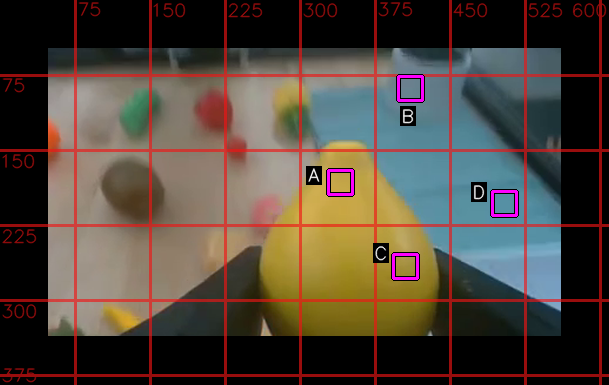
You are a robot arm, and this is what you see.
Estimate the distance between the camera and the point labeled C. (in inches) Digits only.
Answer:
3.2
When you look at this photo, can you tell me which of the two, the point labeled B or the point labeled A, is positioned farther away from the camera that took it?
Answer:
point labeled B
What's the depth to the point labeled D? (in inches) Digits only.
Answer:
15.7
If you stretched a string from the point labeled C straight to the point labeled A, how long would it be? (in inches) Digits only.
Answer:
0.9
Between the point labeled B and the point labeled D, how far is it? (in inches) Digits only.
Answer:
7.3
